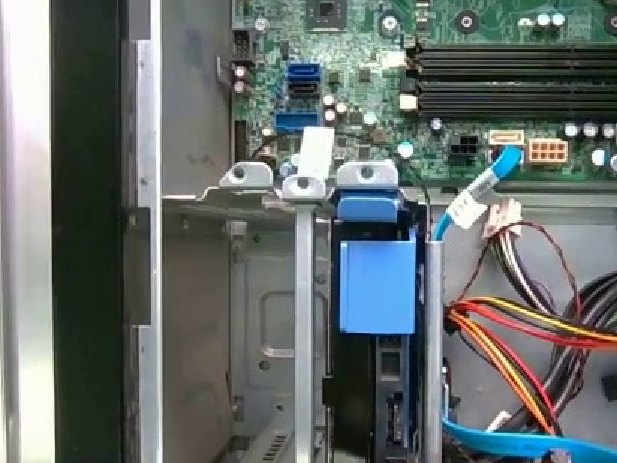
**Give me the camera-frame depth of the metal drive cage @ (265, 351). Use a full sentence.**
From the lens, the metal drive cage @ (265, 351) is about 33.1 cm away.

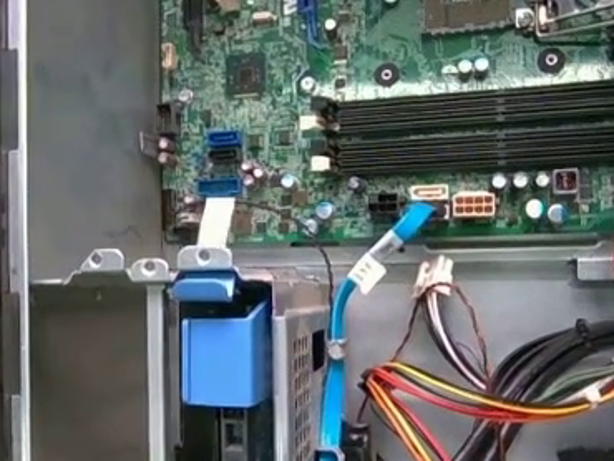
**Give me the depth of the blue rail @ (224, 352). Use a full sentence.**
From the lens, the blue rail @ (224, 352) is about 19.5 cm away.

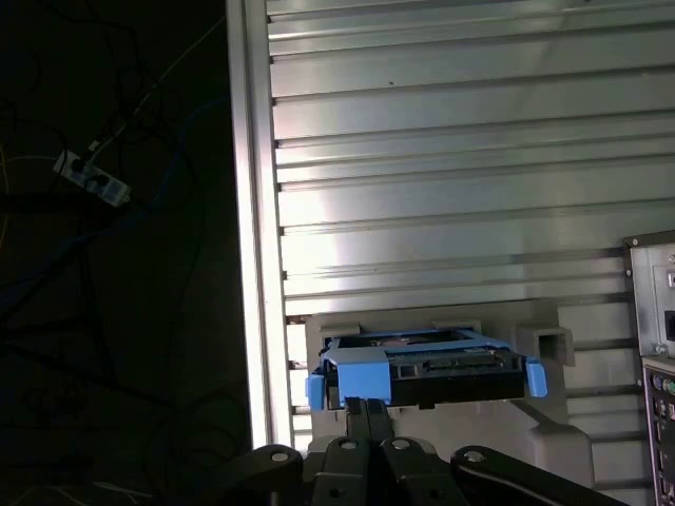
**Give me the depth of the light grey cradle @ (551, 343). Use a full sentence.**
From the lens, the light grey cradle @ (551, 343) is about 33.2 cm away.

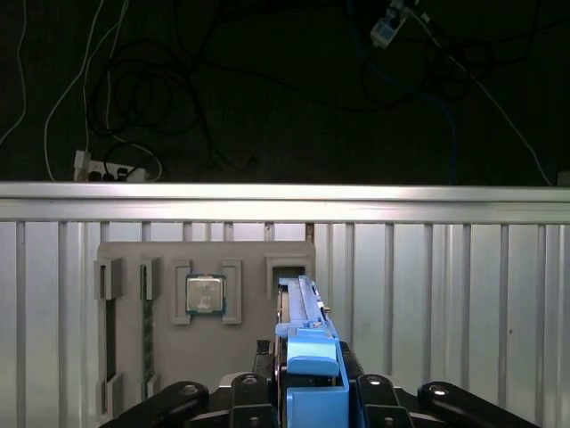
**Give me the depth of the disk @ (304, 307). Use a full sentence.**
From the lens, the disk @ (304, 307) is about 18.7 cm away.

